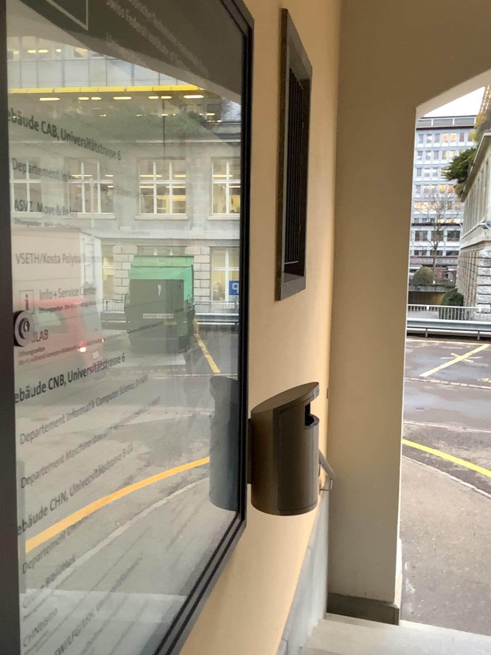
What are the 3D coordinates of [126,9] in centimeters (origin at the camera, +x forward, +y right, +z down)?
(86, -16, -43)

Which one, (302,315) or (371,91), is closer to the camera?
(302,315)

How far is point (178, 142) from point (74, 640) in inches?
27.7

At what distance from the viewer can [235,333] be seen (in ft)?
4.62

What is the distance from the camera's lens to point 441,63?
12.2 feet

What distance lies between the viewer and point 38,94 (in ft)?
2.01

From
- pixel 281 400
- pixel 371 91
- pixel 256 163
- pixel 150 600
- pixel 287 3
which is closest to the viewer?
pixel 150 600

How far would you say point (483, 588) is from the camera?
4.73 metres

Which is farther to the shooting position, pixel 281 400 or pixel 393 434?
pixel 393 434

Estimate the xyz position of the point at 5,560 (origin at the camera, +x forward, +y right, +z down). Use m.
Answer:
(0.53, -0.20, 0.19)

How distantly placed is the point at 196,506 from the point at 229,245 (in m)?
0.52

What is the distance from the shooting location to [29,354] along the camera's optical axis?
61 cm

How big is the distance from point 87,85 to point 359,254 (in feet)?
11.2

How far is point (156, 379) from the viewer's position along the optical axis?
0.96m

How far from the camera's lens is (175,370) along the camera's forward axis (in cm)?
104

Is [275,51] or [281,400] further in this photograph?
[275,51]

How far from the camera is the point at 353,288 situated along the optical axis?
402 centimetres

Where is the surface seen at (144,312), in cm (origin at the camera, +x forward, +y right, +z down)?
(91, -14, -2)

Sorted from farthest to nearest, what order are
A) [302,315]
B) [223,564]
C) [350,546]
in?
[350,546] > [302,315] > [223,564]

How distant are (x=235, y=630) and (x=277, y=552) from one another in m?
0.60

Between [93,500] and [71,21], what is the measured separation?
55cm

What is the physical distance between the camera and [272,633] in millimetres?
2135

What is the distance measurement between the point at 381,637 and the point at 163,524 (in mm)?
2752
